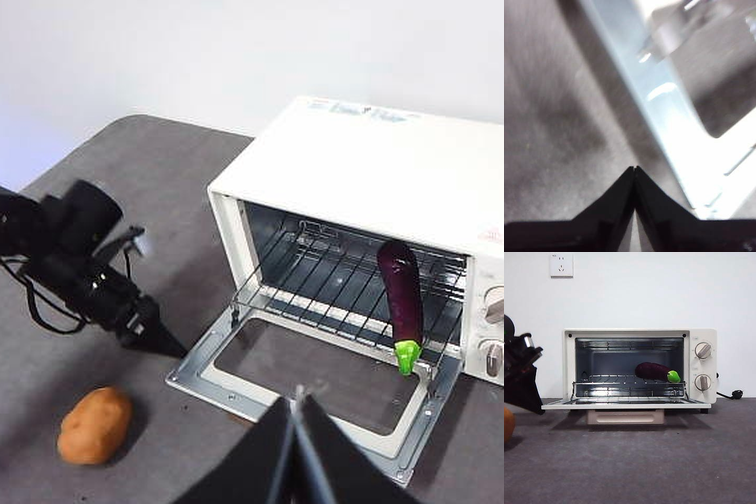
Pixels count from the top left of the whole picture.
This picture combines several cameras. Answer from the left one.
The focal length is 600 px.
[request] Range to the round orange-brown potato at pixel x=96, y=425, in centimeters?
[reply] about 63.4cm
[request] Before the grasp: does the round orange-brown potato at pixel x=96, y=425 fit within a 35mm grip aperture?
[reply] no
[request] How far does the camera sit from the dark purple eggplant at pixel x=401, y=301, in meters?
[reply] about 0.610m
